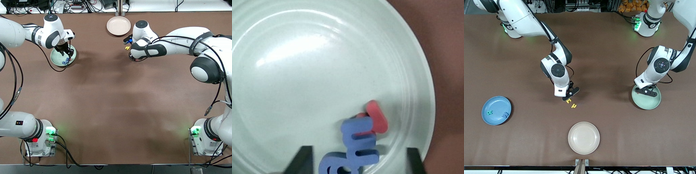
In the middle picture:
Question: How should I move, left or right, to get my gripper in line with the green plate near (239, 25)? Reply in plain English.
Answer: Going by the photo, left.

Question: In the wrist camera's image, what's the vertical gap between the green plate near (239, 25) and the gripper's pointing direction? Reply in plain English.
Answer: The green plate near (239, 25) is 92 millimeters up.

